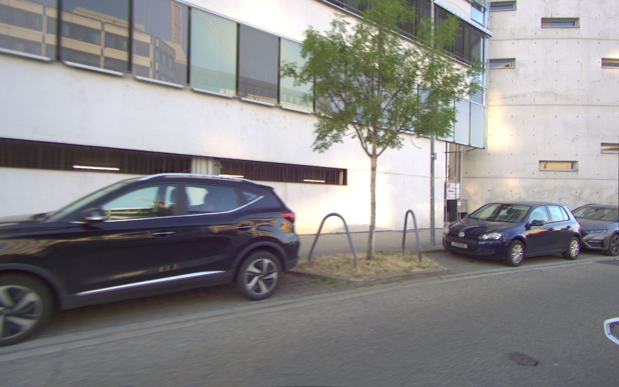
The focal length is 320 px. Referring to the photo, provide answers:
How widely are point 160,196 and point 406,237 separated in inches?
303

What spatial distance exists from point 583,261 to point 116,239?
9.96 meters

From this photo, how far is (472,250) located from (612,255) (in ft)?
15.4

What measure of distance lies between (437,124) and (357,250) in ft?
10.3

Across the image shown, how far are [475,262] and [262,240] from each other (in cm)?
536

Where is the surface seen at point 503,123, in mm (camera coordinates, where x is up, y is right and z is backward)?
(4024, 10989, -18239)

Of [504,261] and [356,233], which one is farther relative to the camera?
[356,233]

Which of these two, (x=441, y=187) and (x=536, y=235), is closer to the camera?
(x=536, y=235)

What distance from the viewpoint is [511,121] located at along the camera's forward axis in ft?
59.5

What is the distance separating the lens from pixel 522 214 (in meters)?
7.70

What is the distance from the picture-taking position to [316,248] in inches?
304

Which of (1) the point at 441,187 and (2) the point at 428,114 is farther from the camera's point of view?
(1) the point at 441,187

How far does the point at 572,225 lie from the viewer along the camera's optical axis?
8623 mm

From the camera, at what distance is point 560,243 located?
327 inches

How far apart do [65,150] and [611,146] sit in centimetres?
2578

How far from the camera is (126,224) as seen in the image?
3450mm

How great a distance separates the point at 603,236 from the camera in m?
9.25

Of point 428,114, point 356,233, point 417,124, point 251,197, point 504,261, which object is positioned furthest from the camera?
point 356,233

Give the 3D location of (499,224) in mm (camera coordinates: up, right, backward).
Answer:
(-651, 4388, -7416)

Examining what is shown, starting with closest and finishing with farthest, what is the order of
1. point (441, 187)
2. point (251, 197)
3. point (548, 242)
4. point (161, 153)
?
point (251, 197), point (548, 242), point (161, 153), point (441, 187)

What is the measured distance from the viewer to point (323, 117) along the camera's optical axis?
19.7 ft

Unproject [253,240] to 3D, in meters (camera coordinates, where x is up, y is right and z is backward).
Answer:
(-0.57, -0.77, -4.23)

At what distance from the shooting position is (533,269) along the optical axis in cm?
677
